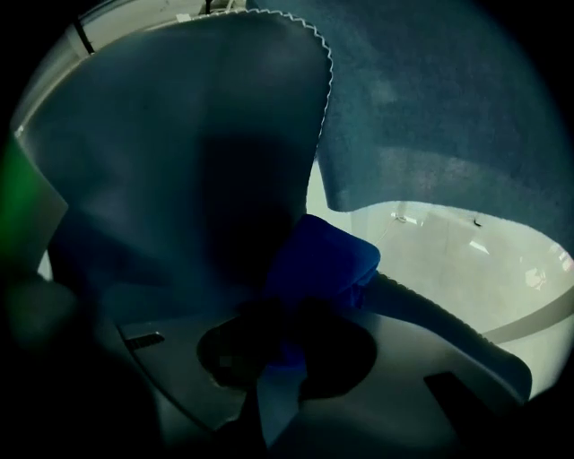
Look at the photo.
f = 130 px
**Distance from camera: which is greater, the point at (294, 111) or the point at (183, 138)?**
the point at (294, 111)

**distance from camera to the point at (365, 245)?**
11.9 cm

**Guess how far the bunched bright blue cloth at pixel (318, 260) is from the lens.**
11.1 cm

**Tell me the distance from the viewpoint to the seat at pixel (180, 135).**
6.6 cm

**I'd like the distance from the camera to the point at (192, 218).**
9.2 cm

